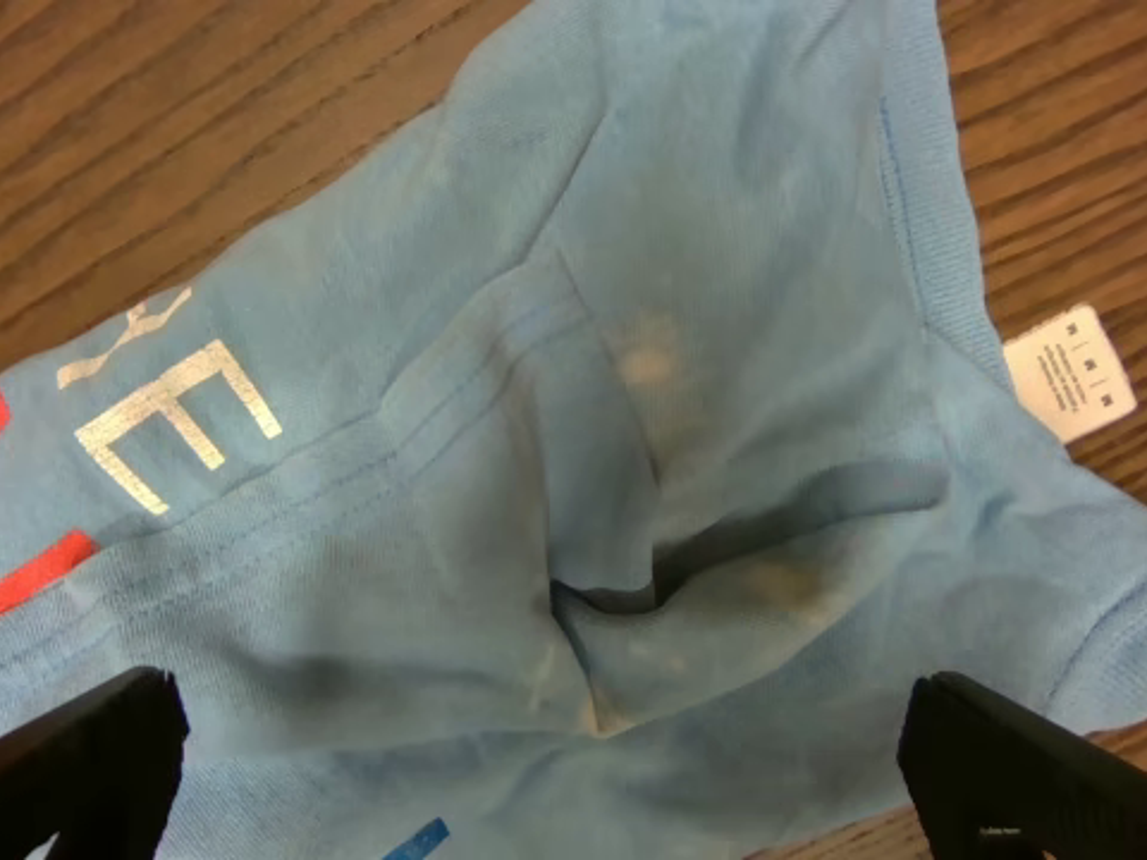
[INFO] the white label width (real): 23 mm.
